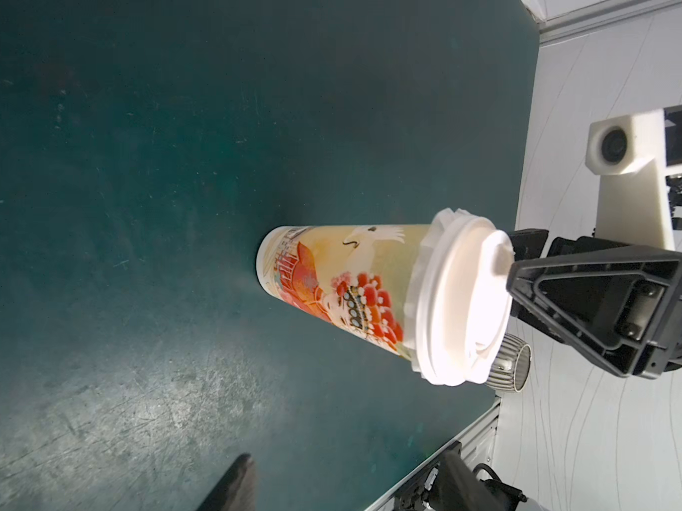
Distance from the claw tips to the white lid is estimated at 0.090 metres.
